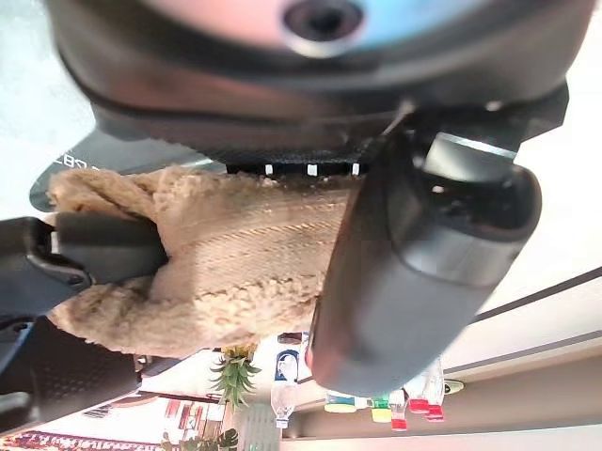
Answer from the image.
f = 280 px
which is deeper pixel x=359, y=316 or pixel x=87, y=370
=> pixel x=87, y=370
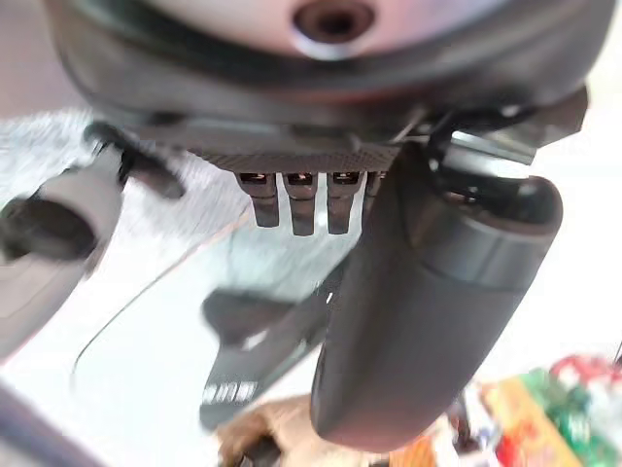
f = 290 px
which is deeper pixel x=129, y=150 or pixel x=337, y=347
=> pixel x=129, y=150
